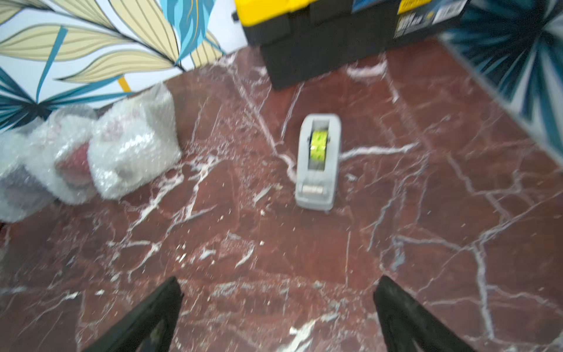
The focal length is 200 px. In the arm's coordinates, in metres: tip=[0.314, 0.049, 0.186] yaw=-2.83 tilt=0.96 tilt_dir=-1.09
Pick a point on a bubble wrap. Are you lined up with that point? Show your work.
Bubble wrap: pixel (133, 150)
Where the gripper would land if it went straight down: (309, 284)
Error right in the image ≈ -0.239 m
Error up in the image ≈ 0.160 m
Image right, in the arm's axes = (cos(yaw), sin(yaw)) = (cos(-2.83), sin(-2.83)) = (-0.952, -0.307)
Image up, in the arm's axes = (-sin(yaw), cos(yaw)) = (0.307, -0.952)
Move = error right * image right + error up * image up = -0.239 * (-0.952, -0.307) + 0.160 * (0.307, -0.952) = (0.277, -0.079) m
Target = tip + move = (0.314, 0.049) + (0.277, -0.079) = (0.591, -0.030) m
Length of the move = sqrt(0.277^2 + (-0.079)^2) = 0.288 m
Lined up (within 0.02 m)? 0.288 >= 0.02, so no
